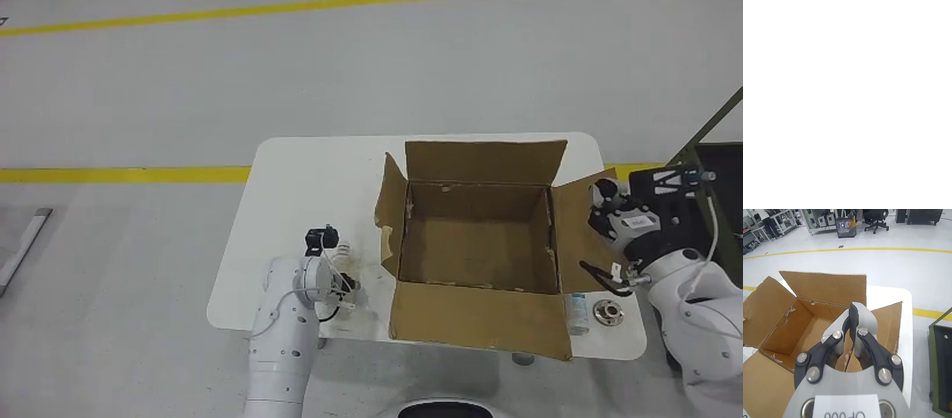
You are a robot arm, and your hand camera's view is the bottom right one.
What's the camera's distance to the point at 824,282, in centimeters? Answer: about 27.7 cm
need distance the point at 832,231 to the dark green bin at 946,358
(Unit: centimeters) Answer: about 403.8 cm
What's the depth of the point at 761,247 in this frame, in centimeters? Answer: about 344.6 cm
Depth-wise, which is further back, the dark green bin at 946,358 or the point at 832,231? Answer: the point at 832,231
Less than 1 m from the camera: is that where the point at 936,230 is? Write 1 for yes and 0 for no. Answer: 0
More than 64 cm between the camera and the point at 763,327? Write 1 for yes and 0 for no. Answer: 0
